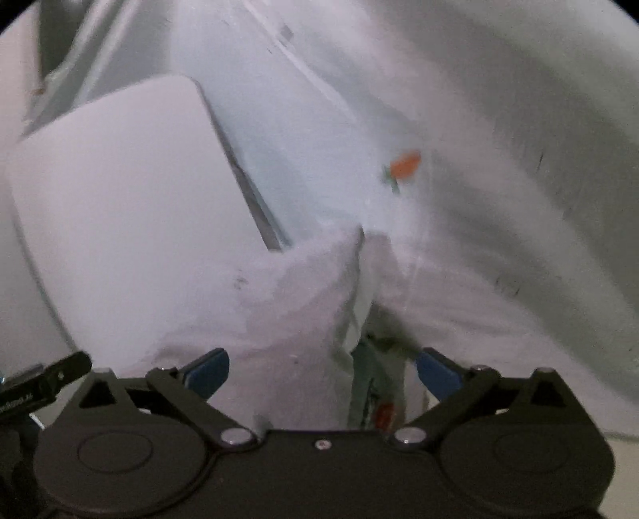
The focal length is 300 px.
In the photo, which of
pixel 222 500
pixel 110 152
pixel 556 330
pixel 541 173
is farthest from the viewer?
pixel 110 152

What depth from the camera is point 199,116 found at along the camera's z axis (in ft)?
1.415

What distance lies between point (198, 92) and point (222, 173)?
6.97 inches

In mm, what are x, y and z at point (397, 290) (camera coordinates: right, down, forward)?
(95, 20, 385)

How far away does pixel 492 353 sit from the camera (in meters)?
0.320

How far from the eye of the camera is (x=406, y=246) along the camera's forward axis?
369 millimetres

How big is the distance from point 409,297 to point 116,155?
0.519m

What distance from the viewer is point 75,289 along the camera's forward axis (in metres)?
0.318

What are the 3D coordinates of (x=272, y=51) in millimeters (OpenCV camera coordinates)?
(-81, -338, 349)

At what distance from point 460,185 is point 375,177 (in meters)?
0.110

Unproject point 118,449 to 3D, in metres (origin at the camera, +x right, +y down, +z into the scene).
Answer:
(-0.042, 0.035, 0.041)

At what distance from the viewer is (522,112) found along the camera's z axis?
187mm

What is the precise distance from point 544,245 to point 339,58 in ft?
1.045

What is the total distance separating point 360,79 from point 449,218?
0.645 feet

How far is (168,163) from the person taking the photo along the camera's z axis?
1.377 feet

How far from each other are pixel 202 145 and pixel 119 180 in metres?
0.155

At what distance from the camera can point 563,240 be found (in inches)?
8.49

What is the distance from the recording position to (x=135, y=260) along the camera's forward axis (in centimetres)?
37.4

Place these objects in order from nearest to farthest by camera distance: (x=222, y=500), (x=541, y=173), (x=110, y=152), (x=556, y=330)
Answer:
1. (x=222, y=500)
2. (x=541, y=173)
3. (x=556, y=330)
4. (x=110, y=152)

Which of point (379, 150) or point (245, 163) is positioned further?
point (245, 163)

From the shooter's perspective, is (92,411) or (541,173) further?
(541,173)

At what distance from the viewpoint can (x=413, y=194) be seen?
0.326 m

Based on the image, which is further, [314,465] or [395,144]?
[395,144]
